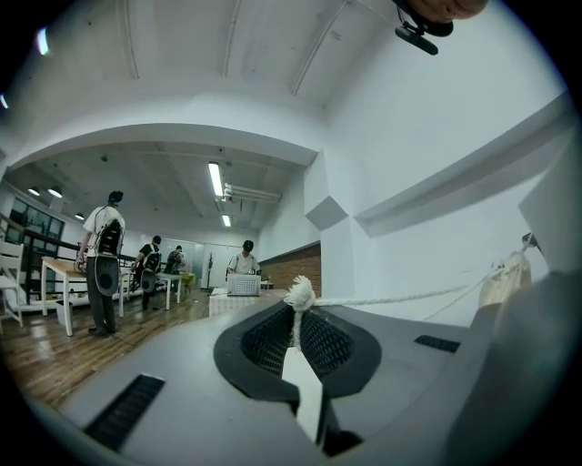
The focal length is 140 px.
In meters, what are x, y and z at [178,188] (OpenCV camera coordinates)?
(-3.901, -1.437, 3.860)

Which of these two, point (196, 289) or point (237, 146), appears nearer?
point (237, 146)

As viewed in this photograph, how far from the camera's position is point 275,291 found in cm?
219.1

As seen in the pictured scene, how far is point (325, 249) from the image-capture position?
120.5cm

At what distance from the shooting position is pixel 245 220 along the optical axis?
19.494 ft

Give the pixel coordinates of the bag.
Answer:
(506, 278)

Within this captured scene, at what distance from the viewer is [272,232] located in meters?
3.873

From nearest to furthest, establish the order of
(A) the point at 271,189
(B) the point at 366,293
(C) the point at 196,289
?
(B) the point at 366,293 → (A) the point at 271,189 → (C) the point at 196,289

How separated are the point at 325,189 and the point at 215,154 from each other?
9.085 feet

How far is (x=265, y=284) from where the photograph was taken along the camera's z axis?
373.4cm

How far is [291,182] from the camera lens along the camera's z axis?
281.6 centimetres

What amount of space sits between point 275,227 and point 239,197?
121.1 centimetres

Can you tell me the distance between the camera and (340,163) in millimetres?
1105

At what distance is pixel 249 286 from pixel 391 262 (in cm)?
161.2

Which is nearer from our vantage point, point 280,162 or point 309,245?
point 309,245

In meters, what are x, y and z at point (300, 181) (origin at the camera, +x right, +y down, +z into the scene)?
(0.157, -0.858, 2.331)

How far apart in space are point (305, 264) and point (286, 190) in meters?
1.775

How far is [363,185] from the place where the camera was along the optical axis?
87.9 centimetres
